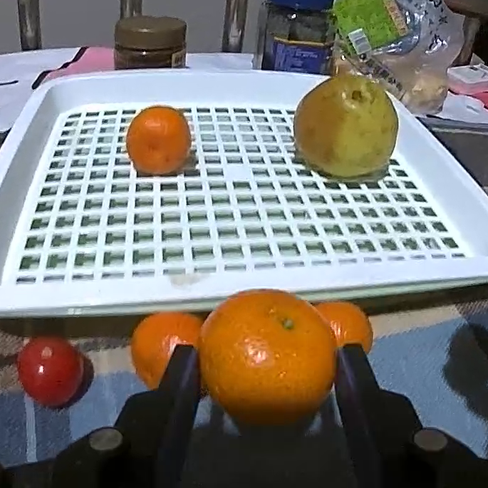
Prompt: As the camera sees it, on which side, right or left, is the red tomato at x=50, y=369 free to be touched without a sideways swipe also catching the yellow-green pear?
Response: left

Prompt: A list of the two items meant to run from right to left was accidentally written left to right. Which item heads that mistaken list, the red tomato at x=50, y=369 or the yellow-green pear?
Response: the red tomato

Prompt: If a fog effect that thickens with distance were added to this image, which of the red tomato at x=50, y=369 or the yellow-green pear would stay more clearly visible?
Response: the red tomato

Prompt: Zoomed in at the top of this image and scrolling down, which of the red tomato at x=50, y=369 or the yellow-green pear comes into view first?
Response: the yellow-green pear

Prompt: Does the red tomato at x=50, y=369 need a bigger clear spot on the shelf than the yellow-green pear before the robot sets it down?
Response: no

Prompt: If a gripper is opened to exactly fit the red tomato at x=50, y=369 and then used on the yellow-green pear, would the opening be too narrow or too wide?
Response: too narrow

